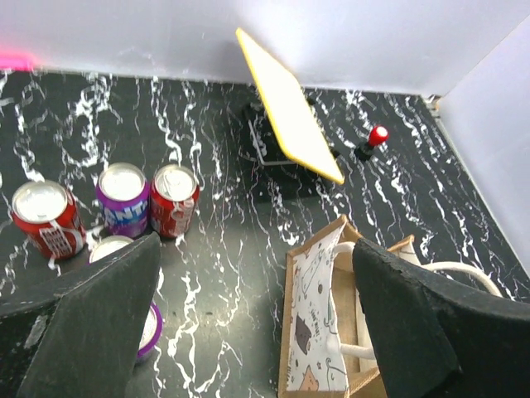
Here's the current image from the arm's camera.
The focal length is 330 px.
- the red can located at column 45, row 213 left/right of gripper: Left.
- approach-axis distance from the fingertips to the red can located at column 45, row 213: 137 millimetres.
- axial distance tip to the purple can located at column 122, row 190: 183 millimetres.
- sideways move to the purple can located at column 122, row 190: 168 millimetres left.
